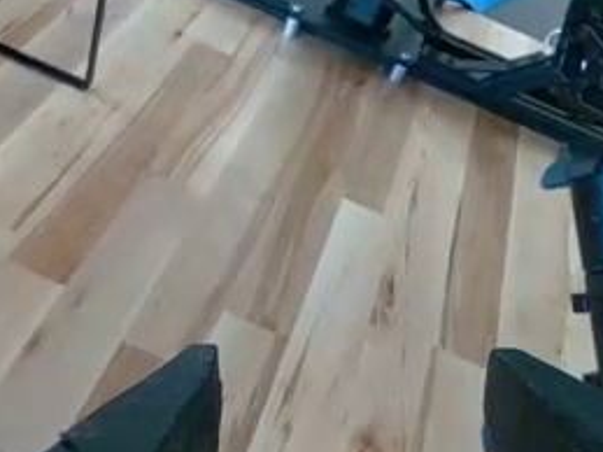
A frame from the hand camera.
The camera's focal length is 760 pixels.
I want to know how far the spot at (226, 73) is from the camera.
0.635 metres

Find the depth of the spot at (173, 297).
0.458 metres

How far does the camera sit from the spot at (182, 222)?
0.503 metres

